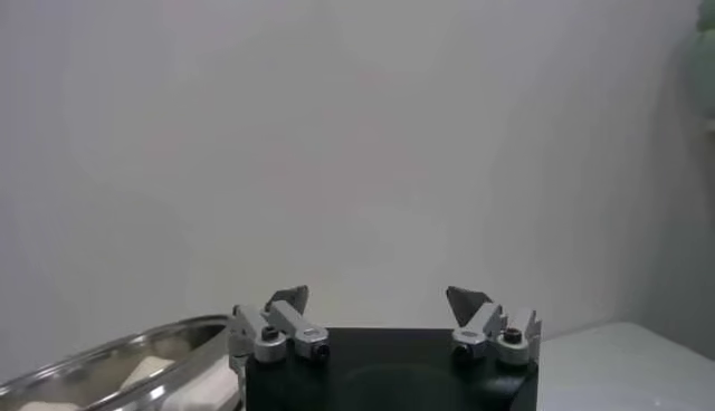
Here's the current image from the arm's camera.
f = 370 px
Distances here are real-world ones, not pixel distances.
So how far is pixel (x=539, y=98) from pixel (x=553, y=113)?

3.5 centimeters.

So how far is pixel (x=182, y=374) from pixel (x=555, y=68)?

64.1 centimeters.

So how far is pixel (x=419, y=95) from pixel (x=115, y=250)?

50.4 centimeters.

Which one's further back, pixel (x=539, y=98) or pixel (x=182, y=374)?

Pixel (x=539, y=98).

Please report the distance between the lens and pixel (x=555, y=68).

58.3 centimeters.

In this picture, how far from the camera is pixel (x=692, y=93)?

57.8 centimeters.

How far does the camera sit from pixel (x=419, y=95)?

55.4 centimeters.

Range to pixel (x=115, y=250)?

53.9 centimeters.

